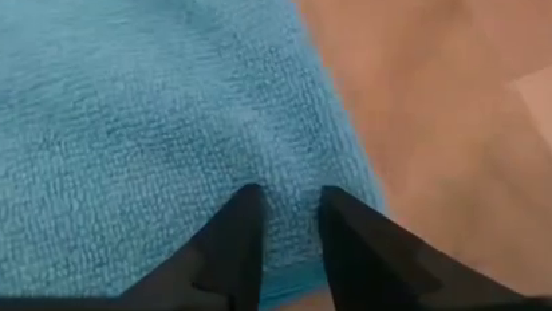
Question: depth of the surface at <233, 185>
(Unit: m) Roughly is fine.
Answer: 0.11

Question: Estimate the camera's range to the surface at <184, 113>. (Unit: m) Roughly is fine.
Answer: 0.11

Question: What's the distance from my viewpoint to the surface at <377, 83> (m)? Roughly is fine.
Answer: 0.12

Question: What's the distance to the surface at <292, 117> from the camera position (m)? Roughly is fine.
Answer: 0.11

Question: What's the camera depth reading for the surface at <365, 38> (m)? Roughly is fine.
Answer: 0.12

